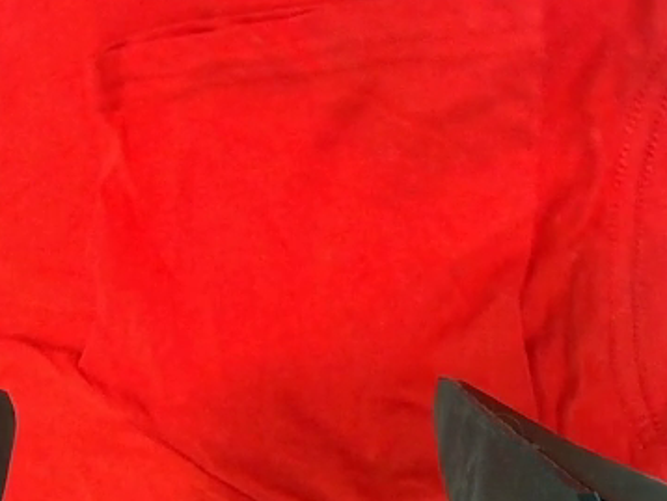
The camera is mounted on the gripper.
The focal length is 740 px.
What depth does the camera see the surface at 509,179 at? (in centimetres) Leave out the unit.
Answer: 25.1
Identify the one closer to the camera: the surface at 556,453 or the surface at 500,148.
Answer: surface at 556,453
Compared with the surface at 397,84, is the surface at 520,442 closer to the camera?
Answer: Yes
please estimate depth for the surface at 662,222
(in centimetres) Leave out the unit.
Answer: 24.2
How far is the surface at 412,270 from me, looking through this camera? (in centimetres) Leave out the unit.
Answer: 26.6
